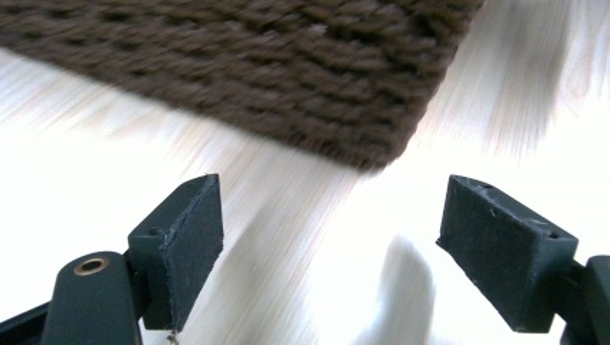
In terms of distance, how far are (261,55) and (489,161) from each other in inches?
4.09

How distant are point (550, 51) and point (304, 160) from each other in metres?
0.150

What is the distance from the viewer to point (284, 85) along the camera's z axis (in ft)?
0.359

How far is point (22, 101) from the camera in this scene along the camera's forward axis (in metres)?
0.143

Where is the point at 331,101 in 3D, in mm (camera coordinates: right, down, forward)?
(9, -24, 105)

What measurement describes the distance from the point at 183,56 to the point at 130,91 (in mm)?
47

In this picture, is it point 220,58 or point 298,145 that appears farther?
point 298,145

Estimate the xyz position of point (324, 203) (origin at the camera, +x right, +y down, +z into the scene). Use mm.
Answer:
(8, 12, 122)

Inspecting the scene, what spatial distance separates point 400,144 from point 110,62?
0.402 feet

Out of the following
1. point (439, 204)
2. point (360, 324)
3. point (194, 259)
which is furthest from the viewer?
point (439, 204)

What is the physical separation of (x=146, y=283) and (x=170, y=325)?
1.1 centimetres

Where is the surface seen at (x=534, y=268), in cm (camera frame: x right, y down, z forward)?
(4.7, 1.9, 6.3)

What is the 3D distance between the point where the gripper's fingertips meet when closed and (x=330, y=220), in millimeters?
12

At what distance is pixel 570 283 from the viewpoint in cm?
6.0

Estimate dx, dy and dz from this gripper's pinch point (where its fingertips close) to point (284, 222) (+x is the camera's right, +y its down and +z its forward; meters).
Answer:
(-0.018, 0.011, 0.005)

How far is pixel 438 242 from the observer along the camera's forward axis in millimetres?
114

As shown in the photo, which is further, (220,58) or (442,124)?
(442,124)

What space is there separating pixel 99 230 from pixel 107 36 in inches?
2.91

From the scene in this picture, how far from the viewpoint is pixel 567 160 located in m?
0.134

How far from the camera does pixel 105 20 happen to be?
0.367ft

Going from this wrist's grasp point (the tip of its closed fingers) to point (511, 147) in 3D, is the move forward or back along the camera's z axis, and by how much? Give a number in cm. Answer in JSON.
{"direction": "forward", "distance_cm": 2.3}

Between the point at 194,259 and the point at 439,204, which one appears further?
the point at 439,204

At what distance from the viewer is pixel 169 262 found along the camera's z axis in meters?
0.063

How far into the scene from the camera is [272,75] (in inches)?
4.22

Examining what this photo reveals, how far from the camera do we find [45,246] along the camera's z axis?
4.42 inches

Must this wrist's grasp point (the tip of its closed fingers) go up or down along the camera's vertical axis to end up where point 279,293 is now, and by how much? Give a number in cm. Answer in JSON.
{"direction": "down", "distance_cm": 3.4}

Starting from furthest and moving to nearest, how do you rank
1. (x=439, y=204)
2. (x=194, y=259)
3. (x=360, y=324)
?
(x=439, y=204)
(x=360, y=324)
(x=194, y=259)
